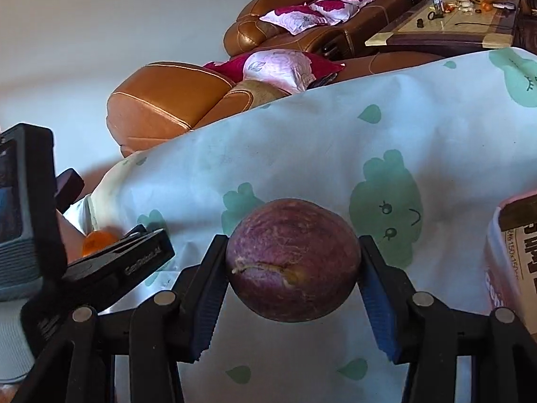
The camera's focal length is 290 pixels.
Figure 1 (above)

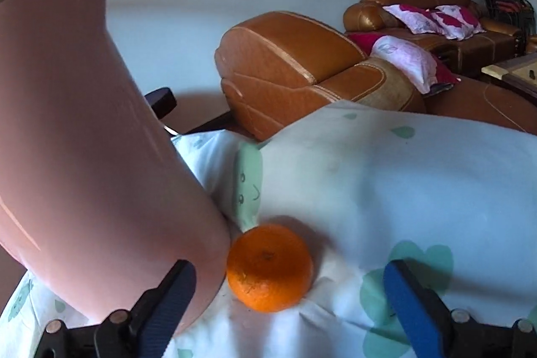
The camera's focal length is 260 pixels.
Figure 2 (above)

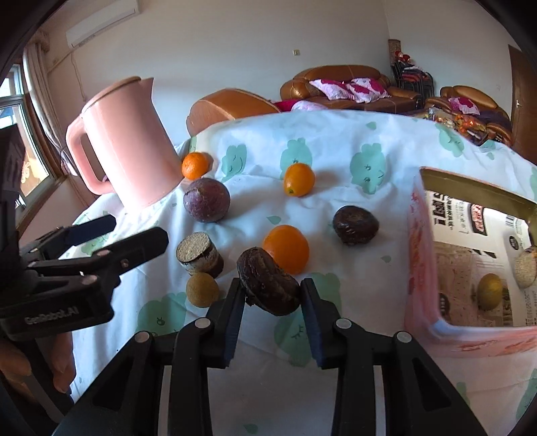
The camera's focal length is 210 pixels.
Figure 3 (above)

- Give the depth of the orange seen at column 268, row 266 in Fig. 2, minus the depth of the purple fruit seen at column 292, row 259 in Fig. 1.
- 23 millimeters
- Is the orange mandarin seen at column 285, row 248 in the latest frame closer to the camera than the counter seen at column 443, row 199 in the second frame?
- No
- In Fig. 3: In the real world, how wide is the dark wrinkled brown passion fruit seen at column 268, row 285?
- 27 millimeters
